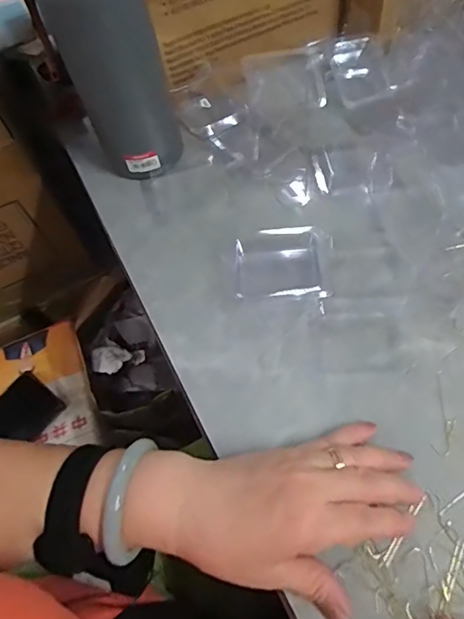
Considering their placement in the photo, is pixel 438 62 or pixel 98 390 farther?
pixel 98 390

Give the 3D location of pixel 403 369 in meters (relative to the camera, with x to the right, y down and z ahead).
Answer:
(0.142, 0.046, 0.381)

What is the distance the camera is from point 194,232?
0.460m

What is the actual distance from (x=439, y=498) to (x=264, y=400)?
14.1 cm

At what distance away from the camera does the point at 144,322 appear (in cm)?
79.2

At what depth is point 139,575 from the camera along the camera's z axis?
38.9cm

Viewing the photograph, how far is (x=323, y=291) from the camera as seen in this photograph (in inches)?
16.34

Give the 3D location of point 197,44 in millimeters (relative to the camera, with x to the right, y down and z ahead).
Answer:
(-40, -301, 483)

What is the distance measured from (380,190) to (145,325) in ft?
1.522

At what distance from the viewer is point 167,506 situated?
1.066ft

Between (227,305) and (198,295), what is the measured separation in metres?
0.030

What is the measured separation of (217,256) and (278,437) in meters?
0.164

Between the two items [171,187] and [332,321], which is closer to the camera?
[332,321]

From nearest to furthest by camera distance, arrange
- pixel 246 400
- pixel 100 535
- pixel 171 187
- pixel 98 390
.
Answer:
pixel 100 535 → pixel 246 400 → pixel 171 187 → pixel 98 390

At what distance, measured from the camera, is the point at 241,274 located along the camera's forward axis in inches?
17.04

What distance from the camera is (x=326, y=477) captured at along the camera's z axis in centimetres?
31.8

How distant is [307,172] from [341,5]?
0.269 metres

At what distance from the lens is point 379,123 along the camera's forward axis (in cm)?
49.2

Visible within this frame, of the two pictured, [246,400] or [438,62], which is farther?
[438,62]

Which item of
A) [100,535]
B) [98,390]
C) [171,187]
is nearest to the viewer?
[100,535]

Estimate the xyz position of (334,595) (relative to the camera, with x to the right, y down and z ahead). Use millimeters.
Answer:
(66, 165, 320)

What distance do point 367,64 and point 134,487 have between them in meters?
0.519

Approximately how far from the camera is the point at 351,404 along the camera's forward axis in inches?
14.79
